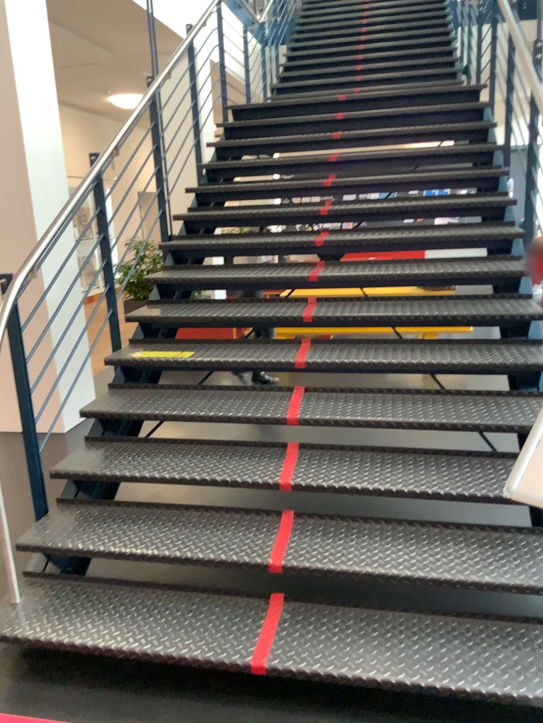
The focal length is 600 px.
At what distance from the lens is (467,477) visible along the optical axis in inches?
91.4

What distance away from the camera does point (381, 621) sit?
6.61 ft

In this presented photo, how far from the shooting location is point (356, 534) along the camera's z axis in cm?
224

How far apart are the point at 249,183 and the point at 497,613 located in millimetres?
3117

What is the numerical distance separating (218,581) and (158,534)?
30 centimetres

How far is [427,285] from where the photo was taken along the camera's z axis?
3184 mm

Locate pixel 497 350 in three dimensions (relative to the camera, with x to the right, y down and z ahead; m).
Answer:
(1.08, -0.02, 2.84)

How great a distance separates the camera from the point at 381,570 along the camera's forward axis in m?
2.01

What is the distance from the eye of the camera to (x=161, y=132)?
12.5 ft

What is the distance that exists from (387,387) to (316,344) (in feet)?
1.55

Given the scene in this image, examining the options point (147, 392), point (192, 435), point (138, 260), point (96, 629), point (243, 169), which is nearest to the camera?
point (96, 629)

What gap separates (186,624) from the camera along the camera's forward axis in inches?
80.4

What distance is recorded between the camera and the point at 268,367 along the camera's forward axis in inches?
118

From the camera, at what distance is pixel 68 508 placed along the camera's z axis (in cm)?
255

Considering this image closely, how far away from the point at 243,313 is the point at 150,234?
3.16 feet

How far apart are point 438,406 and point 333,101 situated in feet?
10.5

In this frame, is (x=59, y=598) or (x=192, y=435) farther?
(x=192, y=435)

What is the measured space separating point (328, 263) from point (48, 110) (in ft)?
7.57

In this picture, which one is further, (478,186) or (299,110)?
(299,110)

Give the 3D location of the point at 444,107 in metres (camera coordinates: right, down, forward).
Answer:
(1.30, -1.84, 4.48)

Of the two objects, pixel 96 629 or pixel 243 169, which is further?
pixel 243 169

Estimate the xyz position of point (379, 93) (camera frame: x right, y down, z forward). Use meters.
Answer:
(0.87, -2.08, 4.79)

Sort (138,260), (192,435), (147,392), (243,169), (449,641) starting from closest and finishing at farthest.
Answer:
1. (449,641)
2. (192,435)
3. (147,392)
4. (138,260)
5. (243,169)
